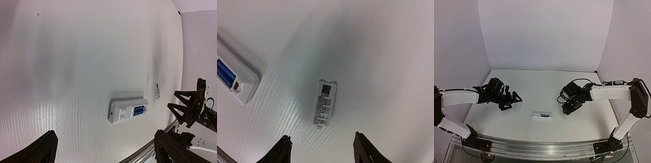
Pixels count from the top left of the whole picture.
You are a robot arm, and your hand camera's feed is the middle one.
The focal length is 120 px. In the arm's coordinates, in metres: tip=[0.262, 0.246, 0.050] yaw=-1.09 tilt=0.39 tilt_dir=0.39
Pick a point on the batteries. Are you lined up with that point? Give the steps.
Batteries: at (225, 75)
Where the gripper would land: (320, 118)
Error right in the picture ≈ -0.130 m
Error up in the picture ≈ 0.061 m
Picture right, in the arm's axes = (cos(yaw), sin(yaw)) = (cos(-1.09), sin(-1.09)) = (0.462, -0.887)
Picture up, in the arm's axes = (-sin(yaw), cos(yaw)) = (0.887, 0.462)
Move = error right × picture right + error up × picture up = -0.130 × (0.462, -0.887) + 0.061 × (0.887, 0.462) = (-0.006, 0.143) m
New position = tip + move = (0.262, 0.246) + (-0.006, 0.143) = (0.256, 0.389) m
Length of the move = √((-0.006)² + 0.143²) = 0.143 m
Lined up (within 0.02 m)? 0.143 ≥ 0.02, so no
